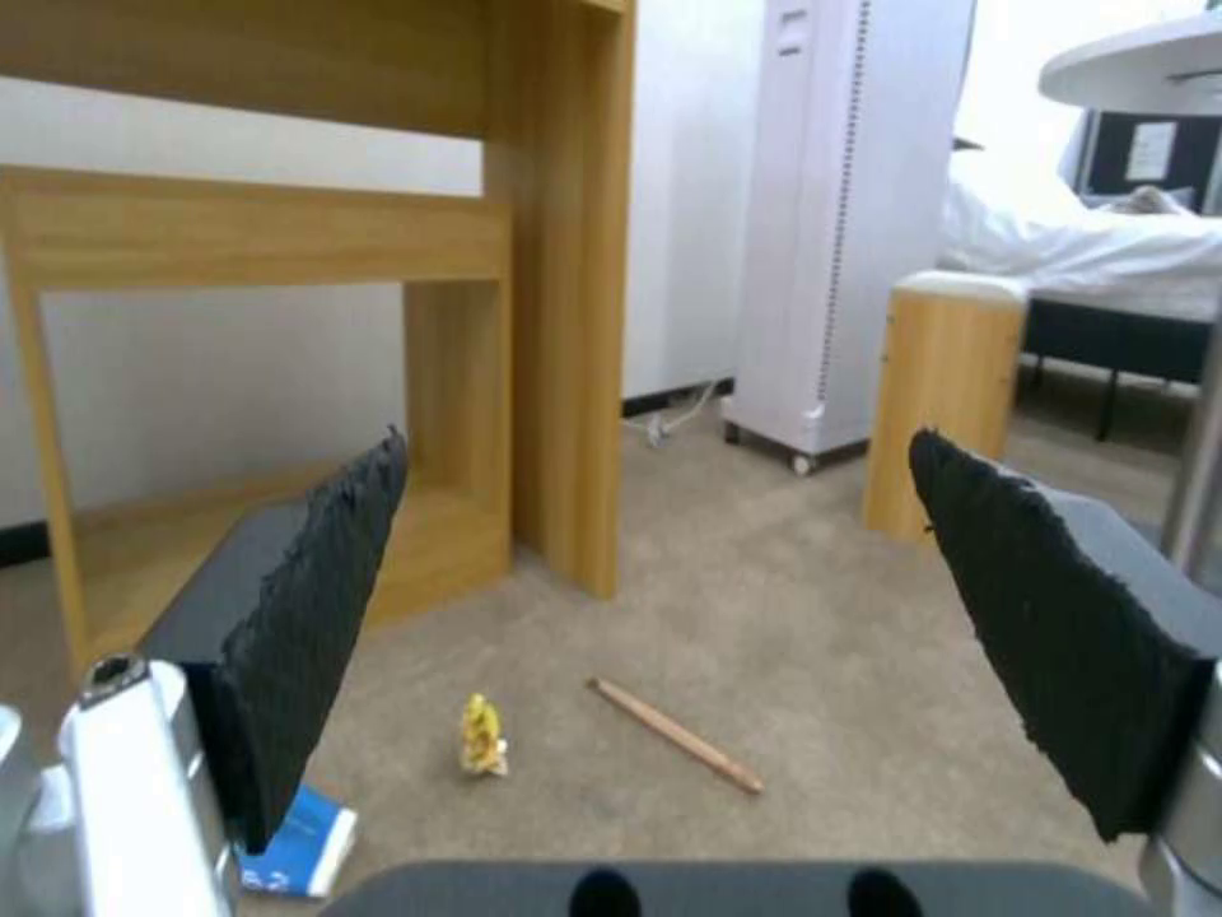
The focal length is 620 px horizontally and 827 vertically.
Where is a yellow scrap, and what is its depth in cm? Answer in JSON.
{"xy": [483, 734], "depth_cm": 72.8}
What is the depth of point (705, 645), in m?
0.940
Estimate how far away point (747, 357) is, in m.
1.667
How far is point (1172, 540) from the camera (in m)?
1.147
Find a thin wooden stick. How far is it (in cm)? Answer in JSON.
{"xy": [674, 734], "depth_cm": 76.7}
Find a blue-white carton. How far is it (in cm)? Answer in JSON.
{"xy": [299, 848], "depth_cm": 56.9}
